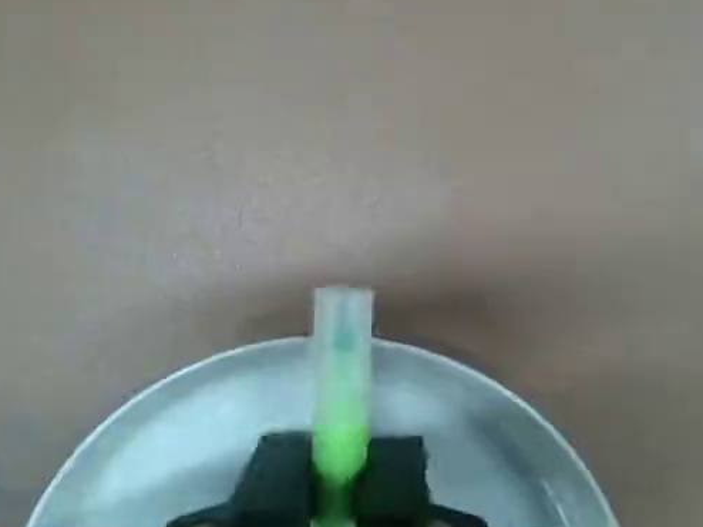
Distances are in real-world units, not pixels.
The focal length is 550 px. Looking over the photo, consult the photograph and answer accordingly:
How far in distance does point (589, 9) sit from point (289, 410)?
16.2cm

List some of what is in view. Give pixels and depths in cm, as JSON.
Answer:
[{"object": "thin translucent green stick", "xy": [340, 388], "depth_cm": 13.5}]

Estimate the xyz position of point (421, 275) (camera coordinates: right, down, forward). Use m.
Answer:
(0.023, 0.004, 0.177)

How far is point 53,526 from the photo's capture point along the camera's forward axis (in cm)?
15.7

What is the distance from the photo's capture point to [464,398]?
0.537ft

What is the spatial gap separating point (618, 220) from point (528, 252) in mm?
32

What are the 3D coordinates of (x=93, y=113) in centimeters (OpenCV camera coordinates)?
(-8.0, -4.7, 17.7)

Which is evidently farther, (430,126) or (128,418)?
(430,126)

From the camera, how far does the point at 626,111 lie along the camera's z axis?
0.588 feet

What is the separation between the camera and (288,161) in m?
0.18

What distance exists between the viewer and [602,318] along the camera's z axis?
177 mm

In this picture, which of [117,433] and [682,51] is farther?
[682,51]

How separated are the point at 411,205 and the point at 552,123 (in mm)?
54

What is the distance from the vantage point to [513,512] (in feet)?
0.56

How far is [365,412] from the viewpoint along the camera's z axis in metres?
0.14

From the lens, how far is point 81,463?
6.10 inches
